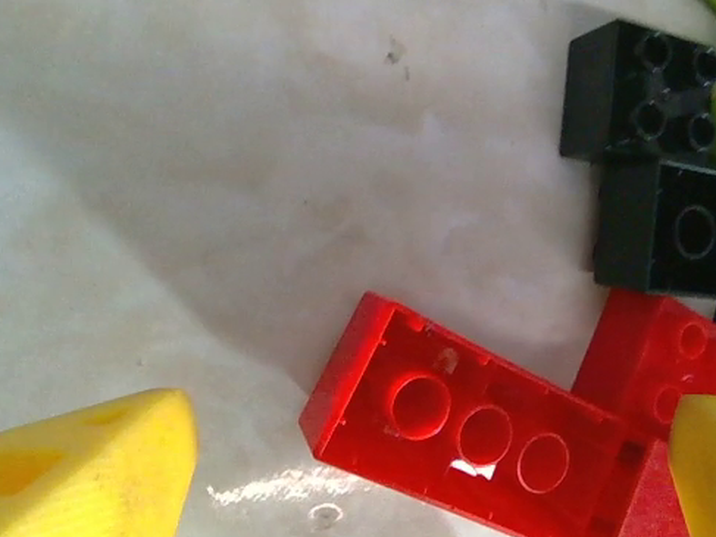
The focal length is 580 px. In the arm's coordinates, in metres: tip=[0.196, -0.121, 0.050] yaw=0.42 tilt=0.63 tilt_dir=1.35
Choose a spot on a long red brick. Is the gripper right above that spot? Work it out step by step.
Long red brick: at (475, 434)
Spot straight below the gripper: (388, 388)
Offset right in the image ≈ 0.021 m
Offset up in the image ≈ -0.013 m
Image right, in the arm's axes = (cos(yaw), sin(yaw)) = (cos(0.42), sin(0.42)) = (0.913, 0.408)
Image up, in the arm's axes = (-sin(yaw), cos(yaw)) = (-0.408, 0.913)
Move = offset right × image right + offset up × image up = 0.021 × (0.913, 0.408) + (-0.013) × (-0.408, 0.913) = (0.024, -0.003) m
Target = tip + move = (0.196, -0.121) + (0.024, -0.003) = (0.220, -0.124) m
Distance to move = √(0.024² + (-0.003)²) = 0.024 m
Lined up (within 0.02 m)? 0.024 ≥ 0.02, so no
